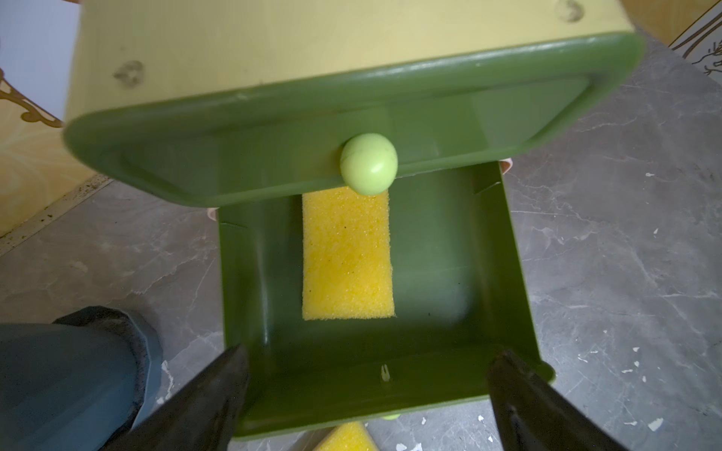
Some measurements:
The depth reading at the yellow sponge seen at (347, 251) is 190 mm.
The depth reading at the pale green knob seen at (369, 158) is 93 mm.
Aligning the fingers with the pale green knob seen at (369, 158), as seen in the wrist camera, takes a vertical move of 65 mm up.
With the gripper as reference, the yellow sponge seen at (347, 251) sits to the left.
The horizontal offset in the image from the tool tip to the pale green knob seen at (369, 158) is 2 mm to the right.
